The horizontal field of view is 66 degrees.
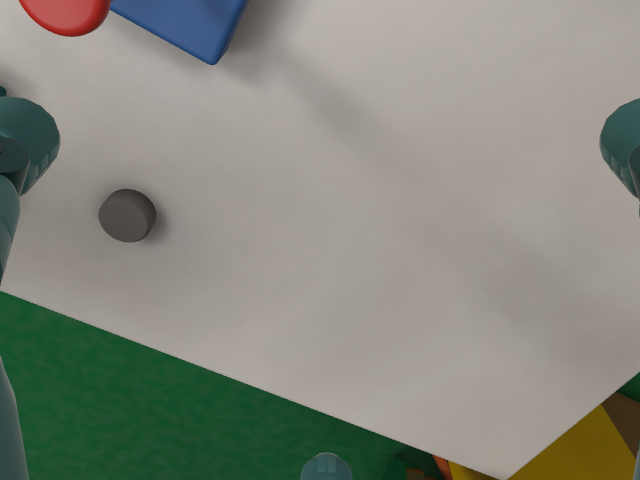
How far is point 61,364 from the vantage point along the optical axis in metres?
1.627

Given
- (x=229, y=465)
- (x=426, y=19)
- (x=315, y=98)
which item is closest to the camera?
(x=426, y=19)

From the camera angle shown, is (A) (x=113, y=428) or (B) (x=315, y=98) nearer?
(B) (x=315, y=98)

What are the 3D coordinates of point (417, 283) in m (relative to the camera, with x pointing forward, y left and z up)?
(0.544, -0.107, -0.048)

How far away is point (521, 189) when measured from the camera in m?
0.487

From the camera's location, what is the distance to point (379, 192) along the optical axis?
0.487m

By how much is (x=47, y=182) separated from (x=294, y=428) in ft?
5.022

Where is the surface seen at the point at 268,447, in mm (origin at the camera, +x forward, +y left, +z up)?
(1858, 193, -776)

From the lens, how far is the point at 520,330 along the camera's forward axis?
580mm

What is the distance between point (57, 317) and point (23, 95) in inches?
50.22

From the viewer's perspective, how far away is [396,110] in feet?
1.461

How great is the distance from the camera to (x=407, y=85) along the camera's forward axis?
17.09 inches

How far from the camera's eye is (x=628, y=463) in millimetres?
1004

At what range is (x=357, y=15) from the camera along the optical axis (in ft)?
1.328

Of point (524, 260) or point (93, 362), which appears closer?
point (524, 260)

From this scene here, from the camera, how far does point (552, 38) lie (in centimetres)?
41.6

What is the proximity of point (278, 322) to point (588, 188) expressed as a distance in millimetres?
353

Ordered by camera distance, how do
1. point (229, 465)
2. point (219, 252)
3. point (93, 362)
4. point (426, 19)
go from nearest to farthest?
point (426, 19), point (219, 252), point (93, 362), point (229, 465)

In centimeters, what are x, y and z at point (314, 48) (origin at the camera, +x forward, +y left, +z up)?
(41.7, 0.5, 16.1)

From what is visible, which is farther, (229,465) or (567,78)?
(229,465)

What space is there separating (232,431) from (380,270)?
1.488m

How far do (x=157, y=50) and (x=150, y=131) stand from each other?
72 mm

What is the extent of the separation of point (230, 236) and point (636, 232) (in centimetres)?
41.9
